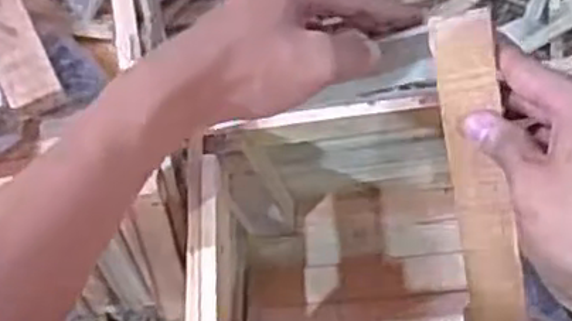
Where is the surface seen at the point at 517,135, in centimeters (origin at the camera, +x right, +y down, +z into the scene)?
(10.8, -1.2, 41.3)

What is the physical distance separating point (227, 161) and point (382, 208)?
151mm

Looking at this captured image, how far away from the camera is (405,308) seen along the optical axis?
660 millimetres

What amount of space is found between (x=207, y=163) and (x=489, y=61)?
22.3cm

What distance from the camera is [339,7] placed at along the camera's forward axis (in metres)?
0.440

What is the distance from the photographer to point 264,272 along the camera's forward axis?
681mm

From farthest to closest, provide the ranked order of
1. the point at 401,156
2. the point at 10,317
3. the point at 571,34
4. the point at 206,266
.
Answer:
the point at 571,34
the point at 401,156
the point at 206,266
the point at 10,317

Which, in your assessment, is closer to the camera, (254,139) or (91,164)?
(91,164)

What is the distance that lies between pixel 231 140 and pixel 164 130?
0.232 m

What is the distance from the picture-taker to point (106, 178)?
0.333 meters

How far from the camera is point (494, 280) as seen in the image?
46.6cm

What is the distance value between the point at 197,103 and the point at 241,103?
0.022 meters

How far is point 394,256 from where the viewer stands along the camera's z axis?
2.211ft

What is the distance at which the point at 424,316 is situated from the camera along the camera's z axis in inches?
25.73

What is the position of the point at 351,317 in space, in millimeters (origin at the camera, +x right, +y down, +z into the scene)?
(49, 117, 668)

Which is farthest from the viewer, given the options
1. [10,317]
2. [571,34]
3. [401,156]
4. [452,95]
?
[571,34]

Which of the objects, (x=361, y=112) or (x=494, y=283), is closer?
(x=494, y=283)

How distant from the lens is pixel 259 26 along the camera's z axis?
15.21 inches

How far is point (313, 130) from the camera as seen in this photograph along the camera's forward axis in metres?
0.596

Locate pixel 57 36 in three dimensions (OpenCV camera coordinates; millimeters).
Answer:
(-140, -77, 563)

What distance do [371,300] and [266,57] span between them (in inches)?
12.90

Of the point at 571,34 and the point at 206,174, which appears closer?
the point at 206,174

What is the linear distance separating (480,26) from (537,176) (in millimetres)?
81
